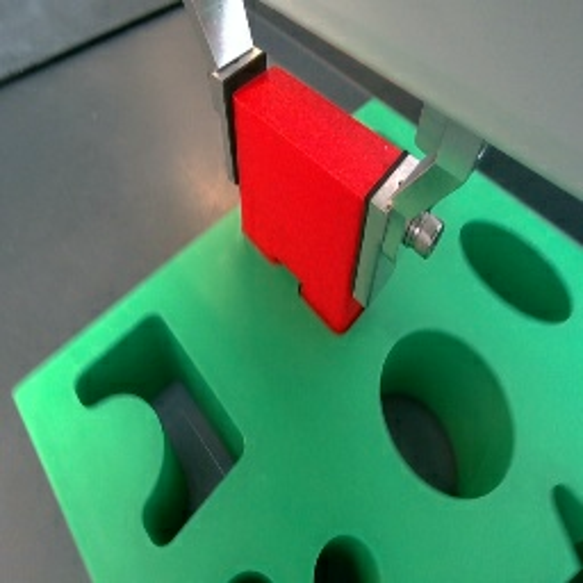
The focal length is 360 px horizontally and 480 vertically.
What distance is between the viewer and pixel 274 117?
0.402 feet

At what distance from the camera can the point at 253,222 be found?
15.4cm

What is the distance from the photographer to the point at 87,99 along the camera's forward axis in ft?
0.973

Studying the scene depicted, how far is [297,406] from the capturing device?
0.429 feet

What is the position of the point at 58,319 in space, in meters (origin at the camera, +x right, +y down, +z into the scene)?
(-0.128, 0.012, 0.199)

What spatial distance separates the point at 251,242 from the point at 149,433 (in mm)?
75

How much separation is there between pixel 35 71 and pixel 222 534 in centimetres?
34.8

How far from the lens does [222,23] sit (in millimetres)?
123

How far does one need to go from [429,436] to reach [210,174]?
0.634 ft

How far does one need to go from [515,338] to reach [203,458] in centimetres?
14.1

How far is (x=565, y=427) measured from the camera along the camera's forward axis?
13.2 centimetres

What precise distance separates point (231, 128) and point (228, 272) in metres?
0.046

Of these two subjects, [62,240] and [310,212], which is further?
[62,240]

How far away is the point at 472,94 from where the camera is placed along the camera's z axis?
0.217 ft

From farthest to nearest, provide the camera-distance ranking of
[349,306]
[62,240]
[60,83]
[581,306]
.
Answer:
[60,83] → [62,240] → [581,306] → [349,306]

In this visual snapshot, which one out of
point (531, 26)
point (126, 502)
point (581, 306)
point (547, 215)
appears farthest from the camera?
point (547, 215)

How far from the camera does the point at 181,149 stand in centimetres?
27.3

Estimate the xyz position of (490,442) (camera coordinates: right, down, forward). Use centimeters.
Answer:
(8.4, 4.7, 14.4)

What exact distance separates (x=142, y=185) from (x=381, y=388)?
0.193m

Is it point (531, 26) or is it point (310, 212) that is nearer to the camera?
point (531, 26)

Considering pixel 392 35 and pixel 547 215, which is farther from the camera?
pixel 547 215

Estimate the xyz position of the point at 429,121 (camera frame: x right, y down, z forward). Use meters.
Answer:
(0.036, -0.032, 0.089)

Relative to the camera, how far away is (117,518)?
11.2 centimetres
